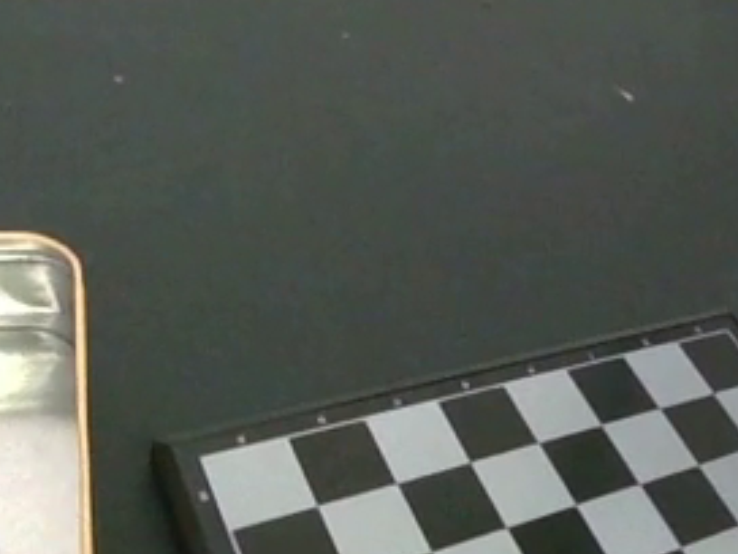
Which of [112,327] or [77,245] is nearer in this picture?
[112,327]

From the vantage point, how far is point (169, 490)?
39.4 cm

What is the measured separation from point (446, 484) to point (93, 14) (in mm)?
349

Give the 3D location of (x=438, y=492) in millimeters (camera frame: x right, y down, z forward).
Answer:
(26, 81, 402)

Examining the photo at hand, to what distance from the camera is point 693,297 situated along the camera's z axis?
1.738 feet

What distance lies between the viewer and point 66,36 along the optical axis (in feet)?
1.949

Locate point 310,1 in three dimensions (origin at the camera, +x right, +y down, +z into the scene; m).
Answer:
(-0.033, -0.166, 0.665)

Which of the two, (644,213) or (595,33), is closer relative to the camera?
(644,213)

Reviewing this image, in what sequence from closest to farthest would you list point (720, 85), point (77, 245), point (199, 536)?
point (199, 536)
point (77, 245)
point (720, 85)

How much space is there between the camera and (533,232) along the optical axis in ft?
1.785

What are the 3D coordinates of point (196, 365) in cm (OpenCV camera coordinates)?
(-6.7, 3.6, 44.8)

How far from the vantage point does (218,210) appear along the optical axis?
0.516 metres

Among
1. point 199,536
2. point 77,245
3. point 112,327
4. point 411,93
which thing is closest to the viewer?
point 199,536

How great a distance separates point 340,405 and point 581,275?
0.163 meters

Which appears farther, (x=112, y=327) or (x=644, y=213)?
(x=644, y=213)

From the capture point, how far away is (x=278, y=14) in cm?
64.5

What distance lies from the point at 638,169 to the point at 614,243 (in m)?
0.073

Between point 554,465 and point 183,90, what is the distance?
286 mm

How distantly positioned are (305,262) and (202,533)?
15.8 centimetres

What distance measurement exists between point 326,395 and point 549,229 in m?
0.167

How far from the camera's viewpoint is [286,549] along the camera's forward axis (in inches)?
14.83

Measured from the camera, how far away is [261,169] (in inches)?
21.35

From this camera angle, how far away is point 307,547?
37.9 centimetres
